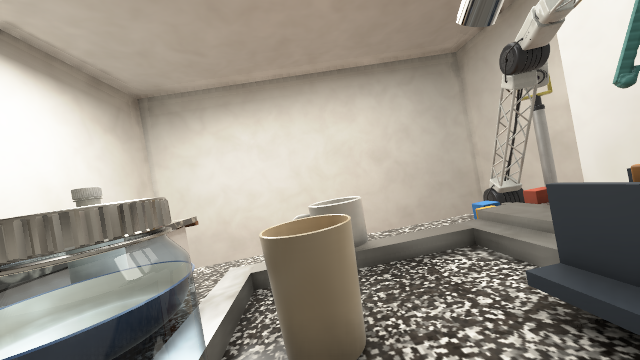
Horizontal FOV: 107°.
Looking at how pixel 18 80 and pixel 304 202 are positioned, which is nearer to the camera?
pixel 18 80

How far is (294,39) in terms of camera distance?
2.73 meters

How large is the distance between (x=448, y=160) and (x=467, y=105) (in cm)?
91.9

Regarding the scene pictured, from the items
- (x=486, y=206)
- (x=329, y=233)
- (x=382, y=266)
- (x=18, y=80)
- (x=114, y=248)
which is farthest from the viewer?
(x=18, y=80)

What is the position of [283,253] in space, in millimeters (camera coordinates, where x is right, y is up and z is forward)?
(-25, -51, 164)

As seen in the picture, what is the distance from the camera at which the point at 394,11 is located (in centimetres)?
255.3

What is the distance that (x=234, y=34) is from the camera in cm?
246.2

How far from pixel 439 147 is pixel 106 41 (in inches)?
167.48

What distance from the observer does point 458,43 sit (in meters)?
3.54

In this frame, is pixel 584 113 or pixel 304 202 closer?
pixel 584 113

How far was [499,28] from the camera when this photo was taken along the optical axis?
299.4 cm

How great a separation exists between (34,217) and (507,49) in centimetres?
137.6

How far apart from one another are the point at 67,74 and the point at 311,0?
2.56 m

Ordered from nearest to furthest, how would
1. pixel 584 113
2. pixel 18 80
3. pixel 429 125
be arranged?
pixel 584 113, pixel 18 80, pixel 429 125

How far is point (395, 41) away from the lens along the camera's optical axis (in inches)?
124.59

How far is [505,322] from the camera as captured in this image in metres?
0.18

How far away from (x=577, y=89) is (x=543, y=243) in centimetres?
194.0

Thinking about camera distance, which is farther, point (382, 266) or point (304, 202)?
point (304, 202)

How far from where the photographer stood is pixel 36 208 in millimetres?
1932

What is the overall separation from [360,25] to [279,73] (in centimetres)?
132.1

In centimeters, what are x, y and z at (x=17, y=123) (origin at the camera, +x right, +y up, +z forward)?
(-241.9, 45.2, 190.6)

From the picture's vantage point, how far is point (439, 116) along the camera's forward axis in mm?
3771

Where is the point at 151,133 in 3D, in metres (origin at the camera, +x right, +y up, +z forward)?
(-2.457, 0.678, 3.475)
